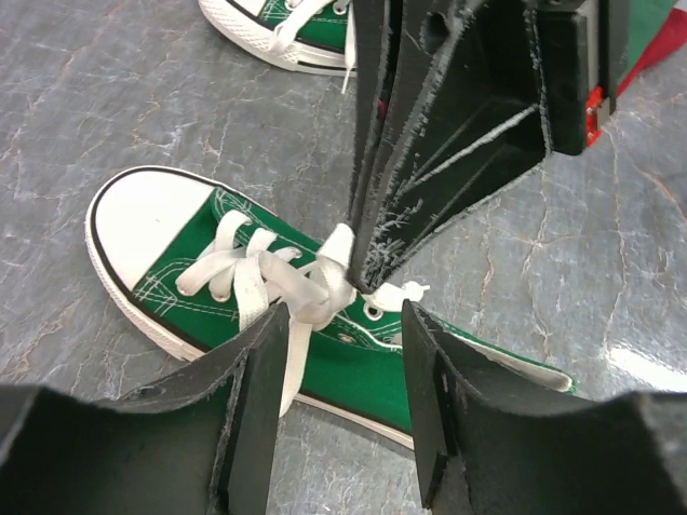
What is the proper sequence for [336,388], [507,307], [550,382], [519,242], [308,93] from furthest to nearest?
[308,93] > [519,242] > [507,307] > [336,388] > [550,382]

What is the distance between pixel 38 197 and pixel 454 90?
0.252m

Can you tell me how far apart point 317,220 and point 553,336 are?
177 mm

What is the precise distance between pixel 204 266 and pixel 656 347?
0.308 meters

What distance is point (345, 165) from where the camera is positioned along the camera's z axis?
30.9 centimetres

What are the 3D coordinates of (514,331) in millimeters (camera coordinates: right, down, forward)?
(113, 49, 277)

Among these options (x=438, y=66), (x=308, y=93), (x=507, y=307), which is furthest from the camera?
(x=308, y=93)

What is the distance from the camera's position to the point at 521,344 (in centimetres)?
27.4

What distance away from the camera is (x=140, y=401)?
6.6 cm

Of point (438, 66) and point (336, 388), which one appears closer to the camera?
point (438, 66)

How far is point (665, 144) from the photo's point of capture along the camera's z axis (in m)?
0.395

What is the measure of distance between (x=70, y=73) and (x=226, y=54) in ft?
0.361

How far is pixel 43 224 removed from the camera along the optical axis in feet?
0.813

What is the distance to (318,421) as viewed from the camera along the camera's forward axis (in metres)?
0.230

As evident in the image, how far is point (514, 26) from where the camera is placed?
0.373 feet

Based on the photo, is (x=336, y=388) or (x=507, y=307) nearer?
(x=336, y=388)

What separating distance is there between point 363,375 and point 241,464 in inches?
4.98

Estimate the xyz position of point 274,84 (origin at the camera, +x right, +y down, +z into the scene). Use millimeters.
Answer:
(-53, -134, 329)

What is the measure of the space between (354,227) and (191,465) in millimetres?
92

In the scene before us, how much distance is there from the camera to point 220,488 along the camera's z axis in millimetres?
73

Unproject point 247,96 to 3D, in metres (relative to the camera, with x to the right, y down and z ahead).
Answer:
(-0.072, -0.121, 0.319)

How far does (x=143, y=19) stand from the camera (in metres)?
0.332

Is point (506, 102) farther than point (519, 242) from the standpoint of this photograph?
No
